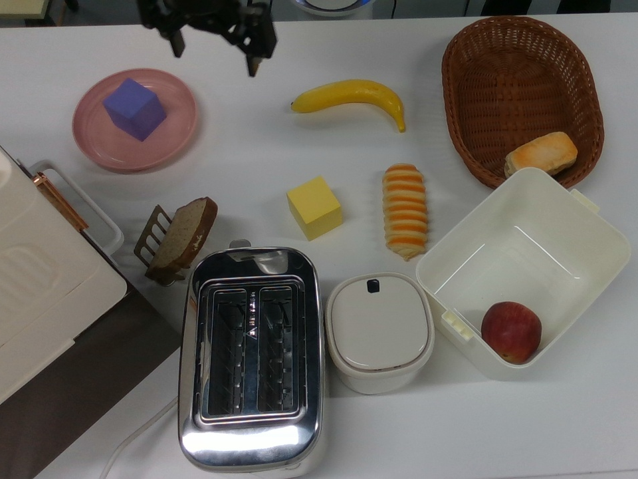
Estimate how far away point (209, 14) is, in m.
0.628
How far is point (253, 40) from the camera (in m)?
0.674
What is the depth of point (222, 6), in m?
0.603
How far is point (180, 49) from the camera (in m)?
0.713
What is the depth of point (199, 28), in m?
0.655
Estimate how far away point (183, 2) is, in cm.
58.5
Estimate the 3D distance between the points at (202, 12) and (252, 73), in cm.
11.9
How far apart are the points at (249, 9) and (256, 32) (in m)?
0.024
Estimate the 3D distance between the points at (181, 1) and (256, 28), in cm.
8.1
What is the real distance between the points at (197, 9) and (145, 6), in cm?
9.0
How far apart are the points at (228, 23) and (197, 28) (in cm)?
4.4
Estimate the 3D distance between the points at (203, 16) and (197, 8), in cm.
4.4
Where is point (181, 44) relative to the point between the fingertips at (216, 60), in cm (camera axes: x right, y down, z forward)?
-4.0, -1.7, -0.6
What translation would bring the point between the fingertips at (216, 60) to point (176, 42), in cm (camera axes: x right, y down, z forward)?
-4.1, -1.5, -2.2
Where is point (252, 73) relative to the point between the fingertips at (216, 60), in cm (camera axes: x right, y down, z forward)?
4.6, 1.8, -1.0
